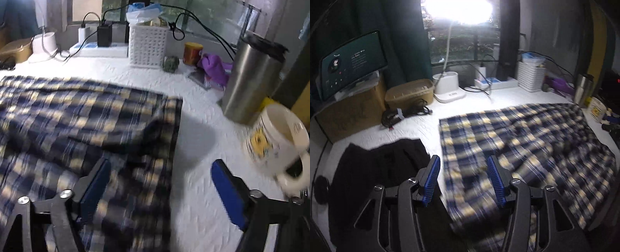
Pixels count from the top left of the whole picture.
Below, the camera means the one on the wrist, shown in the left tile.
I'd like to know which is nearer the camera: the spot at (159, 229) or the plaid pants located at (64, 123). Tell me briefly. The spot at (159, 229) is nearer the lens.
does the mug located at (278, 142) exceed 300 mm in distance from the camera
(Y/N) N.
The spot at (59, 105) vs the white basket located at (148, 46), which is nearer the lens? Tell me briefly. The spot at (59, 105) is closer.
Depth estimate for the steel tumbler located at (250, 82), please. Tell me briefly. Somewhere near 222 mm.
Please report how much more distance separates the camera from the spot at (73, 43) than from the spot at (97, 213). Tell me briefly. About 314 mm.
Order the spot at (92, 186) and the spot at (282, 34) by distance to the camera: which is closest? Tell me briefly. the spot at (92, 186)
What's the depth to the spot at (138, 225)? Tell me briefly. Estimated at 133 mm.
